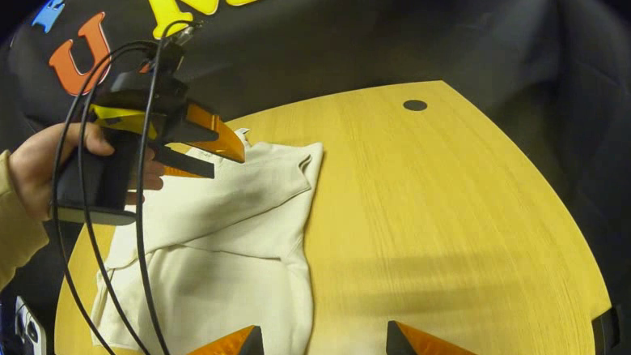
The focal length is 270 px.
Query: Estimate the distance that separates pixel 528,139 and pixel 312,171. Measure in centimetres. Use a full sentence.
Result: As the crow flies, pixel 528,139 to pixel 312,171 is 77.8 cm.
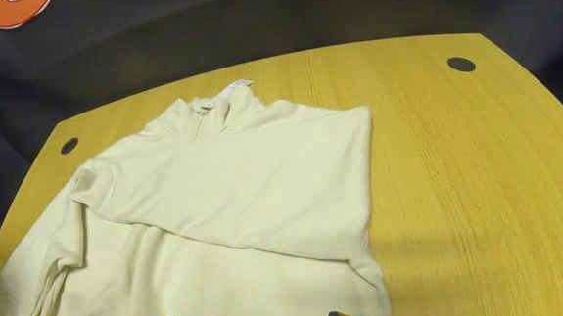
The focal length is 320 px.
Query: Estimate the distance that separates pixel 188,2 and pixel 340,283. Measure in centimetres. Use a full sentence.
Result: As the crow flies, pixel 188,2 to pixel 340,283 is 59.5 cm.
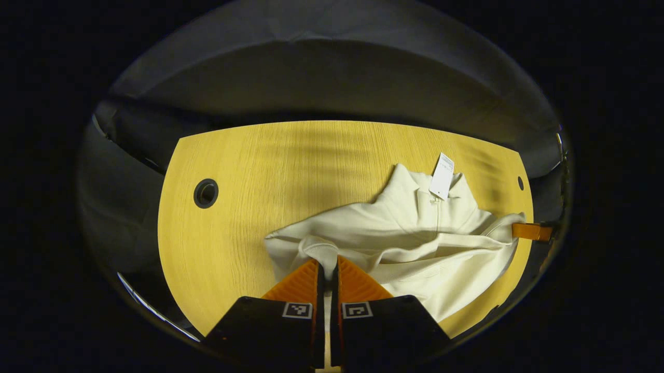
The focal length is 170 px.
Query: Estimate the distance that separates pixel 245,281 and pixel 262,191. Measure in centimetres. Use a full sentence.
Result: As the crow flies, pixel 245,281 to pixel 262,191 is 14.7 cm.
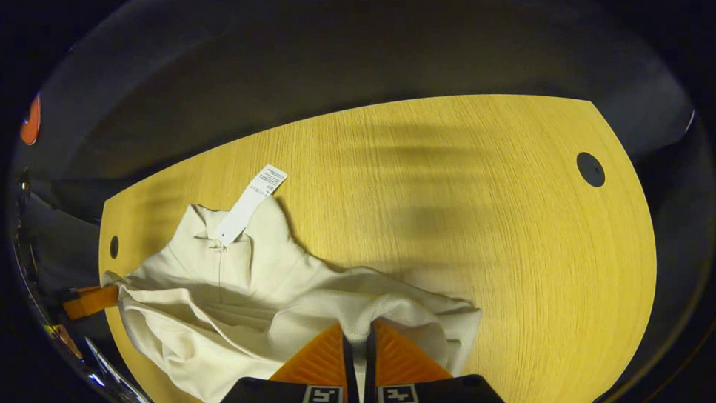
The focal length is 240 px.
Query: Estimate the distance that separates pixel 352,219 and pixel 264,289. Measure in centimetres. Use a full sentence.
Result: As the crow flies, pixel 352,219 to pixel 264,289 is 12.3 cm.
